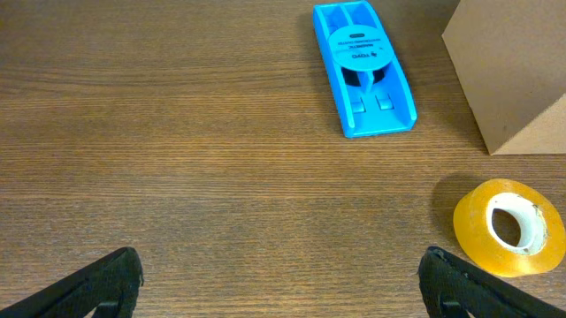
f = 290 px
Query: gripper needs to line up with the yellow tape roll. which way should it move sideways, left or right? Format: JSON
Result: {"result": "right"}
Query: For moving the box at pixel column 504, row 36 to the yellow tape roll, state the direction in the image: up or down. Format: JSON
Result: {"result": "down"}
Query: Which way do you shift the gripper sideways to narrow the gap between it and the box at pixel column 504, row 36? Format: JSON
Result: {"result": "right"}
